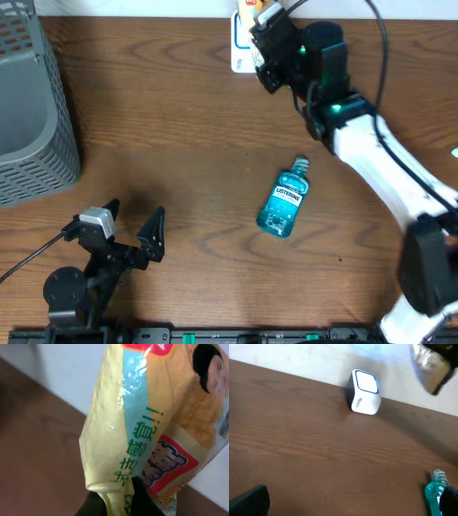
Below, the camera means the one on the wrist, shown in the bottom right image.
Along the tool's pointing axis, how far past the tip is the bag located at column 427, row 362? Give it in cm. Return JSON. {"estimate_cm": 29.1}
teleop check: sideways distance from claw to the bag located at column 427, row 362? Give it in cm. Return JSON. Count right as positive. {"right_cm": 13.9}
